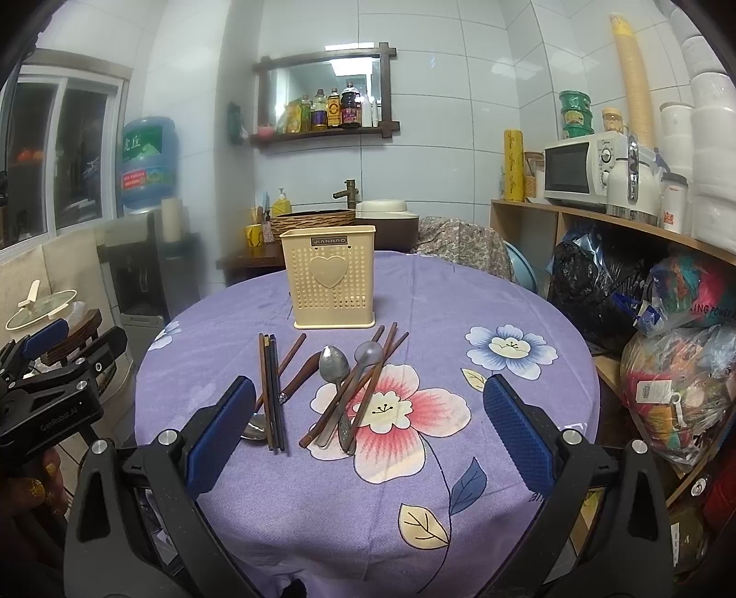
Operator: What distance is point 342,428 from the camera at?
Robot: about 24.8 cm
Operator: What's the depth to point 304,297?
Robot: about 43.8 cm
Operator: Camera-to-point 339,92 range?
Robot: about 116.3 cm
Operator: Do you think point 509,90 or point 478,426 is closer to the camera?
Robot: point 478,426
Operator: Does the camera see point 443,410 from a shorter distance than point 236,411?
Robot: no
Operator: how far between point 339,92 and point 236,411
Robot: about 152.8 cm
